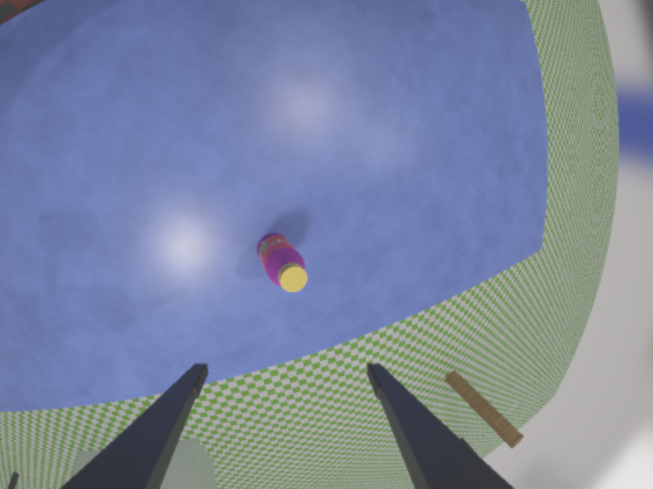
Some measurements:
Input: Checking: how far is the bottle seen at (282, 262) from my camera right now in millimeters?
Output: 329
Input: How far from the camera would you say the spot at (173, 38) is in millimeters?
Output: 278
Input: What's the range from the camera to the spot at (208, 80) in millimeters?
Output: 314
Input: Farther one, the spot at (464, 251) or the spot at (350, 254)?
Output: spot at (464, 251)
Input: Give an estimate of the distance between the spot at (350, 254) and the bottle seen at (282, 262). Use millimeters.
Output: 161
